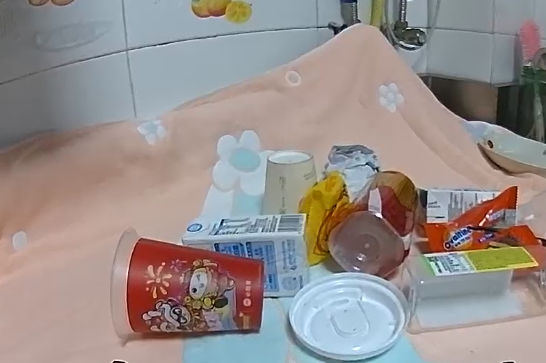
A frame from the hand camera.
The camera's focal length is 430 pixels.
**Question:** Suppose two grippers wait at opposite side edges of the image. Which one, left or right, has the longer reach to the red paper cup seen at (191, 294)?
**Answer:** right

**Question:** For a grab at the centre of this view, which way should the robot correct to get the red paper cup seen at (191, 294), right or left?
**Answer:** left

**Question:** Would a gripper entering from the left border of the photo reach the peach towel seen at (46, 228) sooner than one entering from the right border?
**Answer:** yes

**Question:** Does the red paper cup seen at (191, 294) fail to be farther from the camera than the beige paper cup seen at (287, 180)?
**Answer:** yes

